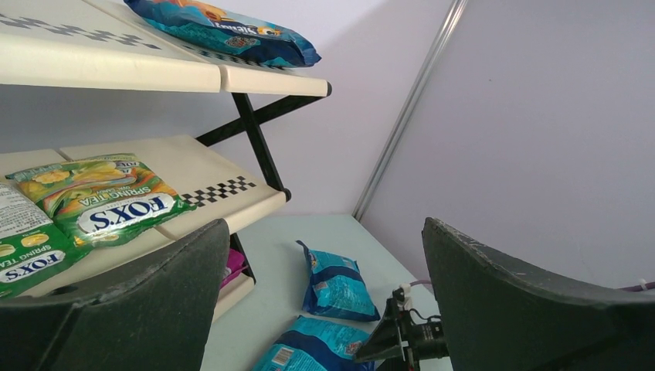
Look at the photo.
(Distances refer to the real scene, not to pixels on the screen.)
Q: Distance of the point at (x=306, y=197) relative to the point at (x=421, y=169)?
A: 35.9 centimeters
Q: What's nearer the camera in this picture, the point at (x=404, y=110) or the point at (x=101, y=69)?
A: The point at (x=101, y=69)
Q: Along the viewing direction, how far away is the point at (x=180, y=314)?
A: 10.0 centimeters
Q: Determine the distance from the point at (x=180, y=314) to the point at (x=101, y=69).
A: 18.5 centimeters
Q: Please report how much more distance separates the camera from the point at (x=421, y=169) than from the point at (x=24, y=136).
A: 45.8 centimeters
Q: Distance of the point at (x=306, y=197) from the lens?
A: 100.5 centimeters
